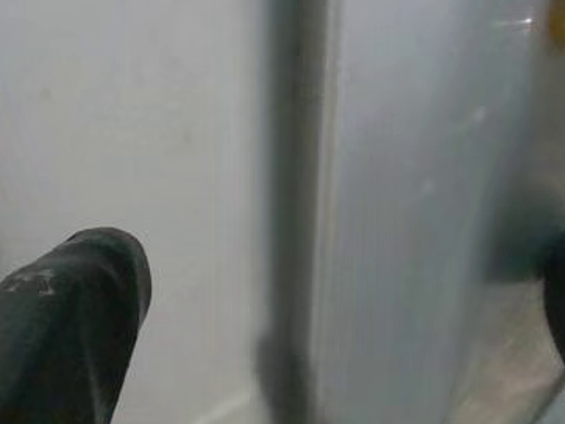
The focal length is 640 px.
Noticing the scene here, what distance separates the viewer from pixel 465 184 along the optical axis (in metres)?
0.08

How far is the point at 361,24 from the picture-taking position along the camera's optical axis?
7.9cm

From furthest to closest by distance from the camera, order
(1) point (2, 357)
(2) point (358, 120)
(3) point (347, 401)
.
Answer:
(3) point (347, 401) → (2) point (358, 120) → (1) point (2, 357)

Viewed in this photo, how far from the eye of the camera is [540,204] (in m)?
0.09

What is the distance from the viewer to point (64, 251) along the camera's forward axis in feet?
0.28

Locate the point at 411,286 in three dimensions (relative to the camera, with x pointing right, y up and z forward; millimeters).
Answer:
(19, -11, 94)

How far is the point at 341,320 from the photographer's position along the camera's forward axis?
0.356 ft

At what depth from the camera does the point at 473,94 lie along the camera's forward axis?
0.07 metres

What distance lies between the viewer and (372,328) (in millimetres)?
104

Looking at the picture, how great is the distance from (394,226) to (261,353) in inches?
2.51

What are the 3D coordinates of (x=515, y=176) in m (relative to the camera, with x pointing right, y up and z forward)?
(0.031, 0.005, 0.082)

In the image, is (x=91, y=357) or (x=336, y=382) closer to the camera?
(x=91, y=357)

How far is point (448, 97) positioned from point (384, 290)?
0.03m

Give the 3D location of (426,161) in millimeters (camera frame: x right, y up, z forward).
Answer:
(18, 6, 81)

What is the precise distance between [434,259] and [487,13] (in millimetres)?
35

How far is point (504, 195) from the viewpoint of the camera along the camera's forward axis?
0.275 feet

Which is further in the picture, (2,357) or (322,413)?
(322,413)

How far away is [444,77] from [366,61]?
0.034ft

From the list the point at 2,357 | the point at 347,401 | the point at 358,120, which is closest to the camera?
the point at 2,357

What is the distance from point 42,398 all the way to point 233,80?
0.08 m

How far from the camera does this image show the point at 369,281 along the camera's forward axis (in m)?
0.10

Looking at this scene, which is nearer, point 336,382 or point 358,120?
point 358,120
